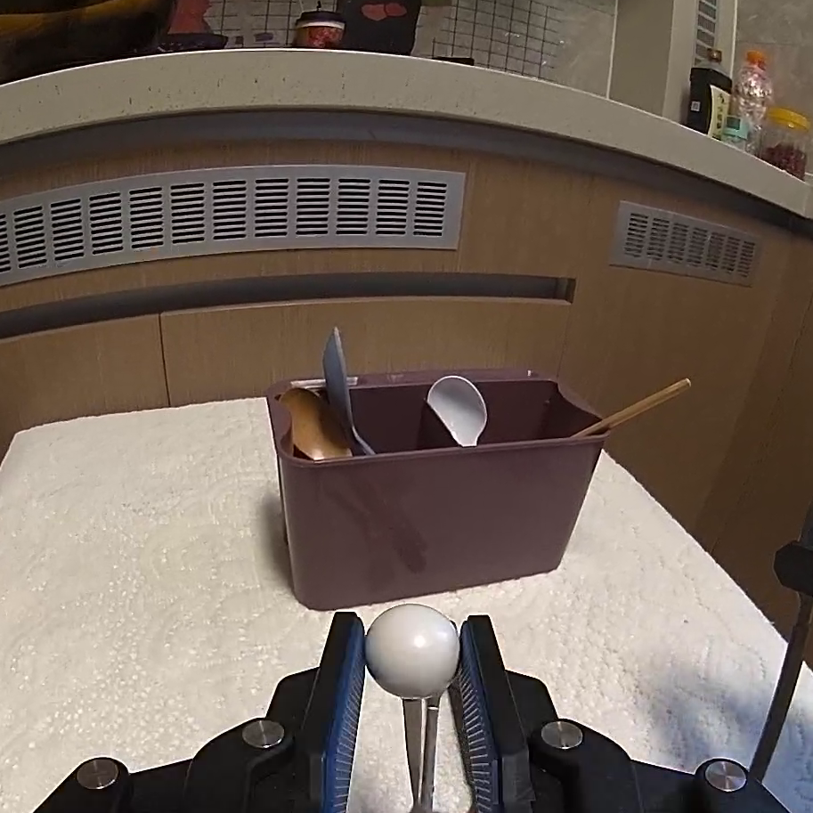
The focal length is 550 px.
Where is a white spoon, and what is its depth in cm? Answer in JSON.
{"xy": [452, 398], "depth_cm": 33.4}
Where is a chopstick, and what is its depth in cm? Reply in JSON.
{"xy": [601, 426], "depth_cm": 30.5}
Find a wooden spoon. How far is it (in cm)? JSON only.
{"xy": [319, 438], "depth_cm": 29.7}
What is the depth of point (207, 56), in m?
0.32
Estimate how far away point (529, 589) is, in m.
0.34
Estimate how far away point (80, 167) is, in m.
0.35
